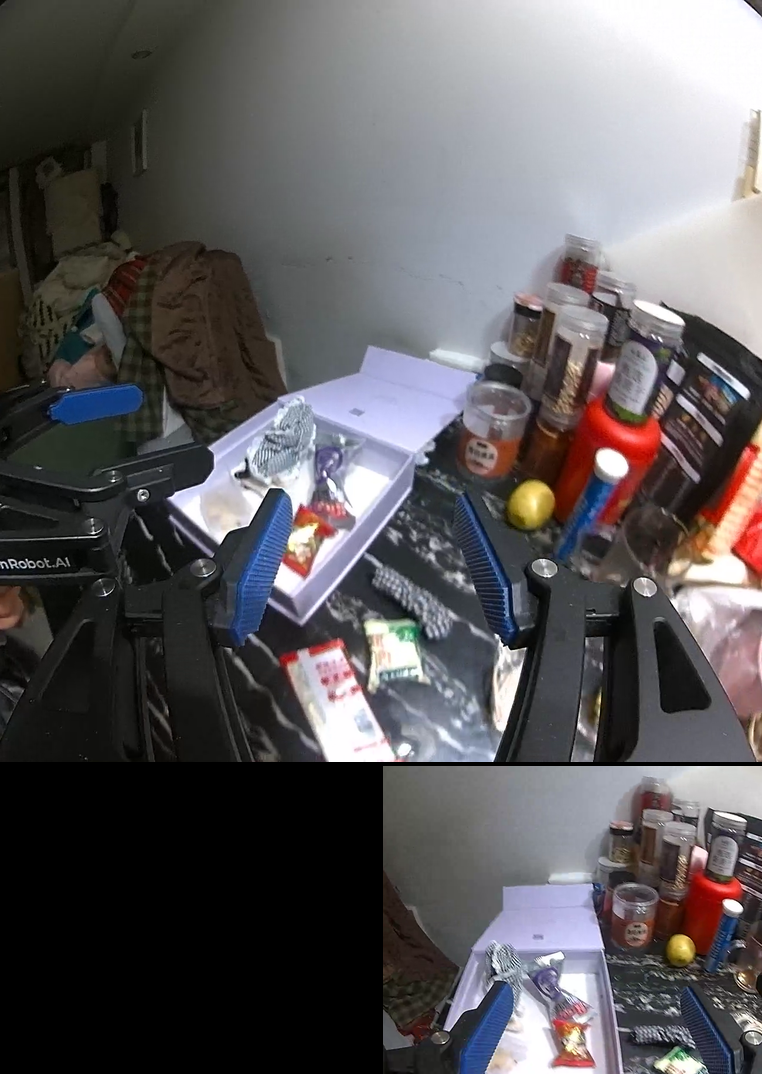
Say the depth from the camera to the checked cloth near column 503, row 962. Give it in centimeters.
approx. 36.4 centimetres

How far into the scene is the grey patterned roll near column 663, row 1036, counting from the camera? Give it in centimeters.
approx. 31.2 centimetres

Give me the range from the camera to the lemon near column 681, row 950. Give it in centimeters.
approx. 42.8 centimetres

